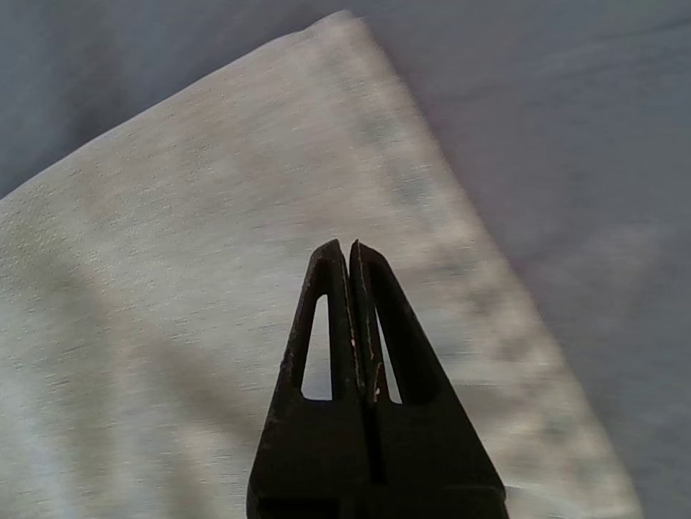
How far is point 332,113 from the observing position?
0.513 ft

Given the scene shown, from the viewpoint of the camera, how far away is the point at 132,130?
0.493 feet

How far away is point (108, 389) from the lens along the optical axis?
162 millimetres

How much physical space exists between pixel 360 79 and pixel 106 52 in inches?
3.44

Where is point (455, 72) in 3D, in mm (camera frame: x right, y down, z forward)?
(36, -61, 155)

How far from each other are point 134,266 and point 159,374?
0.133ft

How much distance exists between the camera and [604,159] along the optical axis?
0.15 meters

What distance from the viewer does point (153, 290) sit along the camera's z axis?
15.9 cm

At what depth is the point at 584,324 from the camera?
0.15 m

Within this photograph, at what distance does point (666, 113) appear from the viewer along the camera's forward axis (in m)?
0.15

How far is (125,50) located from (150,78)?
0.01 metres

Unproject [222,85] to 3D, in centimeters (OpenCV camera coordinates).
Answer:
(-4.1, -5.8, 15.2)

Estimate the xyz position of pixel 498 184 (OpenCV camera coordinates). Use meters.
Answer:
(0.049, -0.024, 0.156)

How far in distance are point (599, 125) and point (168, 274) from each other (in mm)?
148

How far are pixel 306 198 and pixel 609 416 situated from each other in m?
0.12

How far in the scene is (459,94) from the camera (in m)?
0.16

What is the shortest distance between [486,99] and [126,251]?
132 millimetres

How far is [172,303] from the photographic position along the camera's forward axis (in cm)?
16.0
